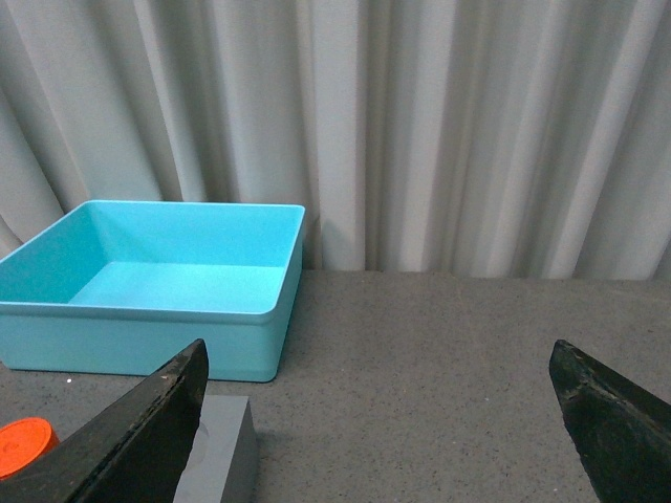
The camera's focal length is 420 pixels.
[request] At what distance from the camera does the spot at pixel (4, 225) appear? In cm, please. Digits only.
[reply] 60.0
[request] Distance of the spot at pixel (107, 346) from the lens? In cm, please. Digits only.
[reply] 41.3
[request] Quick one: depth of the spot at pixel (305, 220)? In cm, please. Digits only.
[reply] 62.2
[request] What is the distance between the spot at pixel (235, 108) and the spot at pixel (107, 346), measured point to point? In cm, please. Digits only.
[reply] 31.2
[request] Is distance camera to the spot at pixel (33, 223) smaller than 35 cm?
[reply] No
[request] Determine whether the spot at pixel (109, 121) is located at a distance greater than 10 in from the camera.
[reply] Yes
